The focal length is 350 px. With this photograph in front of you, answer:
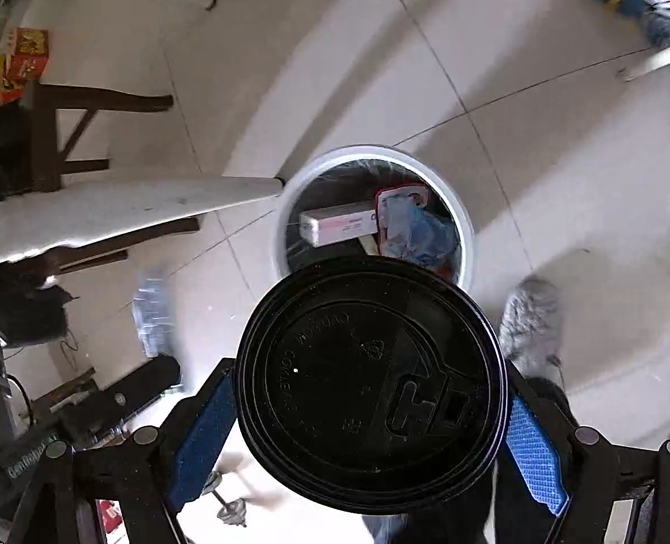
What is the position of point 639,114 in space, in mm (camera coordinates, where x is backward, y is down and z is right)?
(-388, -282, 531)

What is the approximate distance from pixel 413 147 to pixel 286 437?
1.900 ft

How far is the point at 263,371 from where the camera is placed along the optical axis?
109mm

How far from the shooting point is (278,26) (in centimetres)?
62.3

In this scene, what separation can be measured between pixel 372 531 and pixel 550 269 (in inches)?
30.48

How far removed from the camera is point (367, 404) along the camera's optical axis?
0.104m

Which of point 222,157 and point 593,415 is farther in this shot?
point 222,157

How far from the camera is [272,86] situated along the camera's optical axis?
667 millimetres

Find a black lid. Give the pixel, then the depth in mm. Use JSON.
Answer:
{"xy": [367, 383], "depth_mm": 106}

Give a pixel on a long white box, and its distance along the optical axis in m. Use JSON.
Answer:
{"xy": [338, 224], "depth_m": 0.435}

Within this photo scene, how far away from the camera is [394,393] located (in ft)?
0.342

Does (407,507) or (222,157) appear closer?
(407,507)

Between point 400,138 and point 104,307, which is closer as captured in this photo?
point 400,138

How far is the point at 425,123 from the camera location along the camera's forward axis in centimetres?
56.6

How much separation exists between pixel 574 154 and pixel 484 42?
257mm

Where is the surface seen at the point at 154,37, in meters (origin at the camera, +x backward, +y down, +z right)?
(-0.772, -0.699, -0.567)

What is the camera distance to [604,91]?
0.409m

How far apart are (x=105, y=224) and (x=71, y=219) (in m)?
0.050

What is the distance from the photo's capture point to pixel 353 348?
110mm
